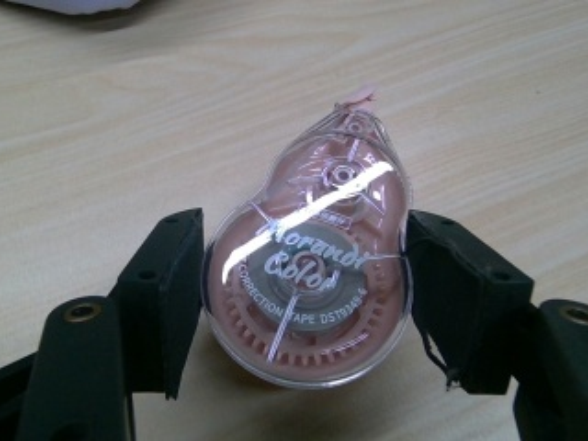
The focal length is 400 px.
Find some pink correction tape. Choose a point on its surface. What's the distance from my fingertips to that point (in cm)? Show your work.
Where the fingertips would meet: at (308, 243), depth ≈ 11.2 cm
Pink correction tape: at (307, 296), depth ≈ 8.5 cm
Ahead = object depth - fingertip depth = 8.5 - 11.2 = -2.7 cm
Right of the fingertips ≈ -0.3 cm
Down from the fingertips ≈ 1.0 cm
Distance = √(ahead² + right² + down²) = √((-2.7)² + (-0.3)² + 1.0²) = 2.9 cm
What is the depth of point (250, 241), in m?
0.09
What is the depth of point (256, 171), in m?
0.15
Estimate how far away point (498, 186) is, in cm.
14.7
